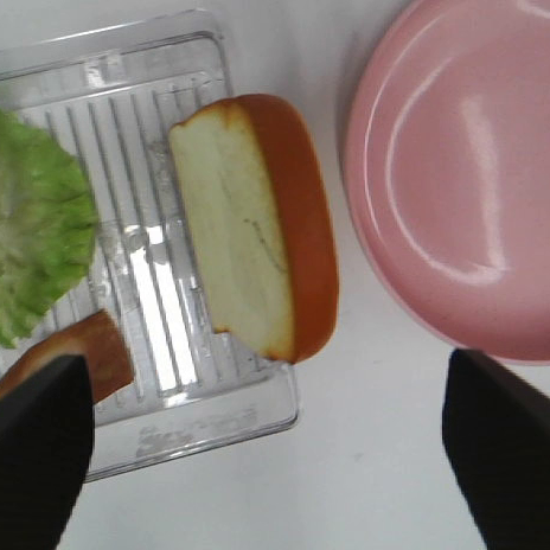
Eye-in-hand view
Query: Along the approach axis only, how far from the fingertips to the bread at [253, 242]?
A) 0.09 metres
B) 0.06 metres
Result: A
